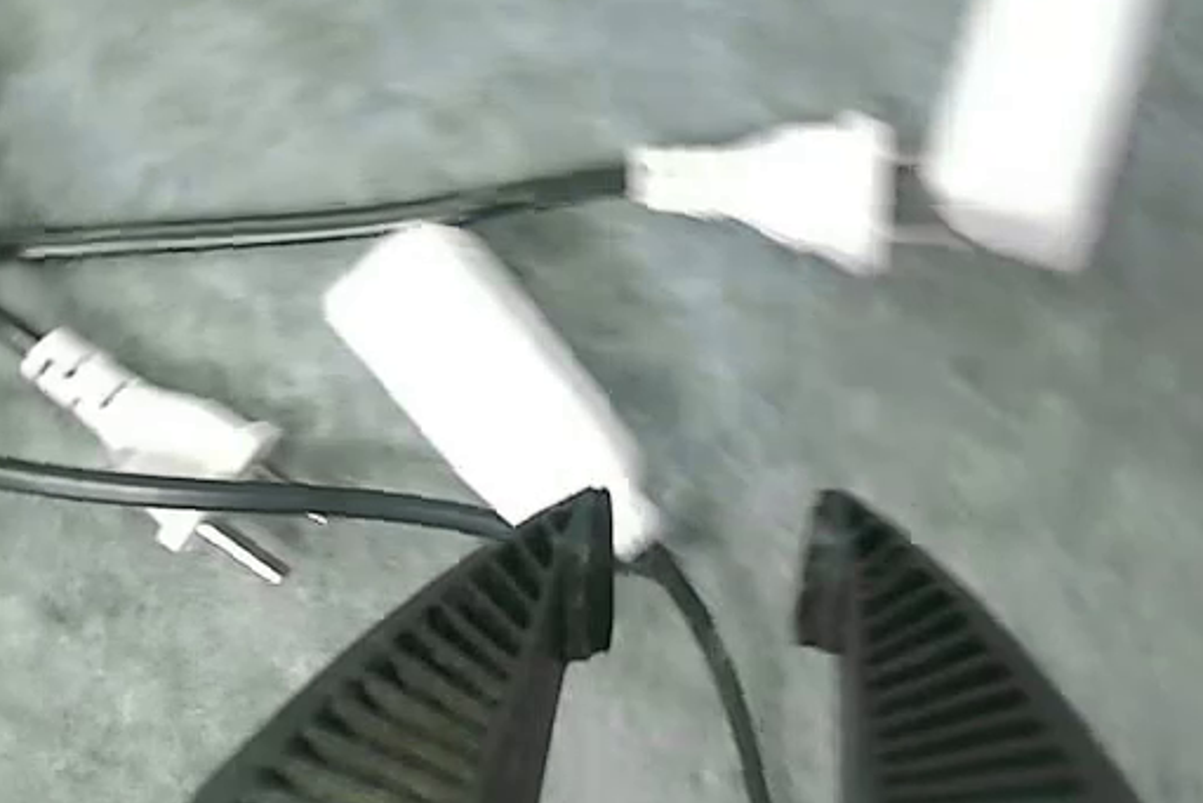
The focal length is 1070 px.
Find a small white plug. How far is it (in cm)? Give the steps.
Position in the image: (813, 184)
Endpoints: (629, 194), (891, 194)
Apparent size = 891 - 629 = 262 px
Physical size ≈ 4.4 cm
Distance from the camera = focal length · physical size / apparent size = 1070 · 4.4 / 262 = 18.0 cm
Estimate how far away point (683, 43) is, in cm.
18.3
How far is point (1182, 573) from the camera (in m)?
0.188
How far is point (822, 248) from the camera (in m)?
0.177
